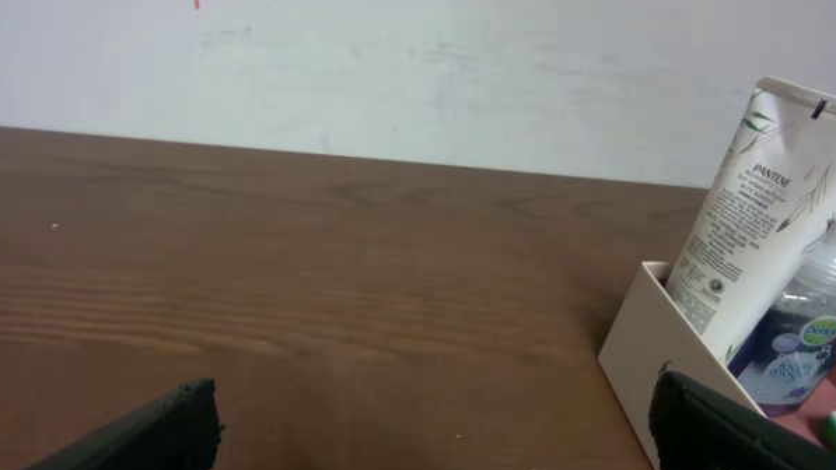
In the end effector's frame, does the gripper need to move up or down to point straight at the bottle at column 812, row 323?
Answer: down
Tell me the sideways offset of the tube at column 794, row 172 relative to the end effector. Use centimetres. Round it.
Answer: right 18
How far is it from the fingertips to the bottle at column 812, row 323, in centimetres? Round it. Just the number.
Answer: 28
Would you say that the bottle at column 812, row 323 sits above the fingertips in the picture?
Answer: yes
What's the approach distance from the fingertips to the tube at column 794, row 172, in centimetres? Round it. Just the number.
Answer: 14
